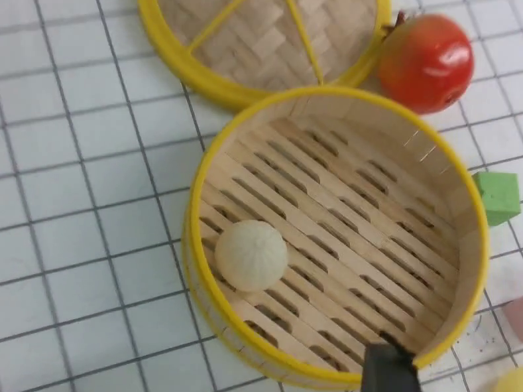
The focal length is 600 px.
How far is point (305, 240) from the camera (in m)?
0.435
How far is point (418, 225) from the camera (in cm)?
45.4
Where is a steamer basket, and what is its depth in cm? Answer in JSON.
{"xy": [327, 164], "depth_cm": 45.2}
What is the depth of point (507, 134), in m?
0.522
